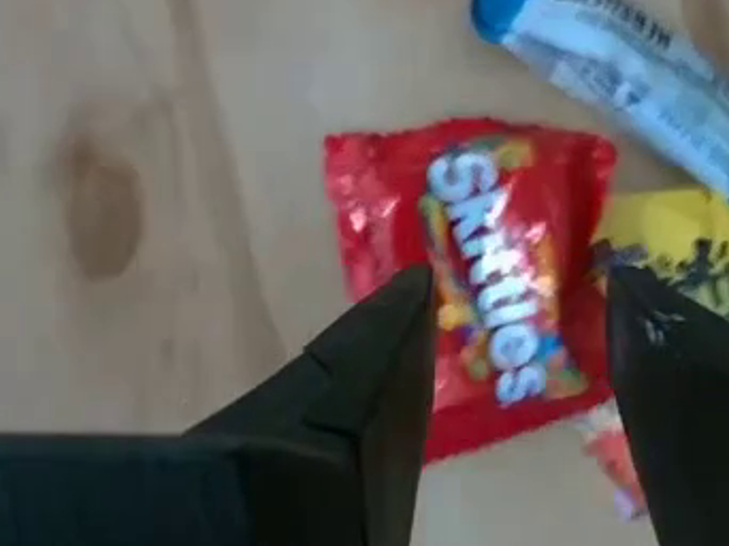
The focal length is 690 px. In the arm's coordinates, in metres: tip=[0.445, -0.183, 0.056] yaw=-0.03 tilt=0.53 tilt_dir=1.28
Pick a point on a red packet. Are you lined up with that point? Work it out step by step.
Red packet: at (467, 195)
Spot straight below the gripper: (478, 299)
Gap right in the image: about -0.003 m
Gap up in the image: about 0.023 m
Image right, in the arm's axes = (cos(yaw), sin(yaw)) = (cos(-0.03), sin(-0.03)) = (1.000, -0.030)
Image up, in the arm's axes = (-sin(yaw), cos(yaw)) = (0.030, 1.000)
Move = gap right * image right + gap up * image up = -0.003 * (1.000, -0.030) + 0.023 * (0.030, 1.000) = (-0.002, 0.023) m
Target = tip + move = (0.445, -0.183) + (-0.002, 0.023) = (0.443, -0.160) m
Distance to move = sqrt((-0.002)^2 + 0.023^2) = 0.023 m
Lined up (within 0.02 m)? 0.023 >= 0.02, so no
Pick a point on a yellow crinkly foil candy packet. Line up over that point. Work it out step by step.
Yellow crinkly foil candy packet: at (727, 252)
Spot straight below the gripper: (478, 299)
Gap right in the image: about 0.064 m
Gap up in the image: about 0.011 m
Image right, in the arm's axes = (cos(yaw), sin(yaw)) = (cos(-0.03), sin(-0.03)) = (1.000, -0.030)
Image up, in the arm's axes = (-sin(yaw), cos(yaw)) = (0.030, 1.000)
Move = gap right * image right + gap up * image up = 0.064 * (1.000, -0.030) + 0.011 * (0.030, 1.000) = (0.064, 0.009) m
Target = tip + move = (0.445, -0.183) + (0.064, 0.009) = (0.509, -0.174) m
Distance to move = sqrt(0.064^2 + 0.009^2) = 0.065 m
Lined up before the move (within 0.02 m)? 0.065 >= 0.02, so no
